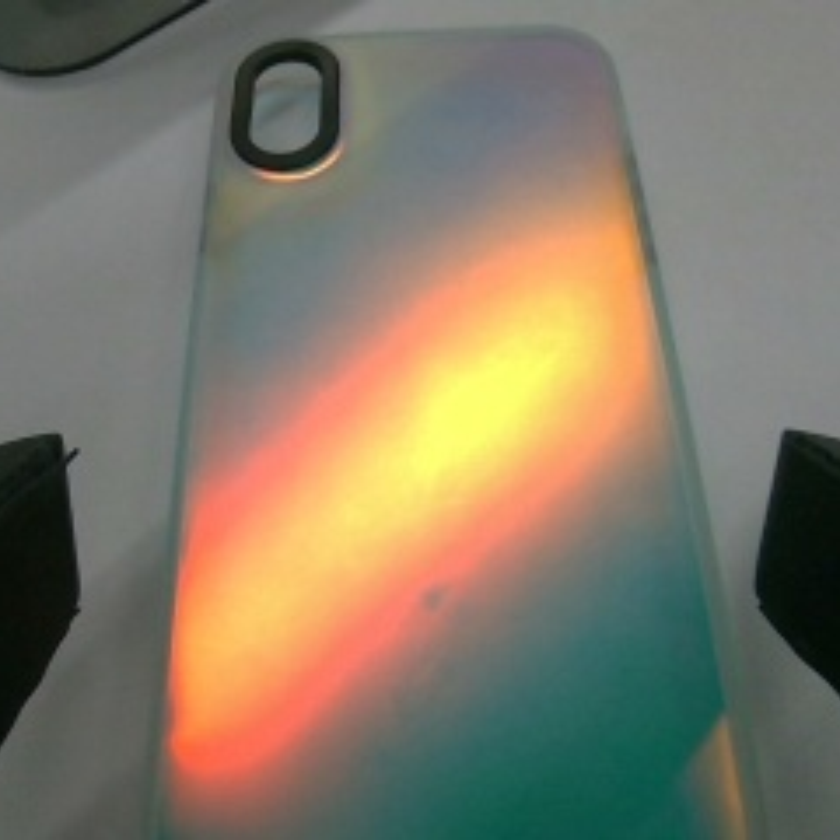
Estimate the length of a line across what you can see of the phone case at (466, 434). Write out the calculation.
True size ≈ 8.2 cm
Endpoints: (183, 434), (691, 434)
Apparent size = 691 − 183 = 508 px
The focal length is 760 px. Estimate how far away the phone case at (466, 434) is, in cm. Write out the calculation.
Depth = focal length × true size ÷ apparent size = 760 × 8.2 ÷ 508 = 12.3 cm
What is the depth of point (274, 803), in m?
0.100
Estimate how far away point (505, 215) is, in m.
0.140
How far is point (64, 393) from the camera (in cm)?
12.8
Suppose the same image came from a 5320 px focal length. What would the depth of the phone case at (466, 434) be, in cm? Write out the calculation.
Depth = focal length × true size ÷ apparent size = 5320 × 8.2 ÷ 508 = 85.9 cm
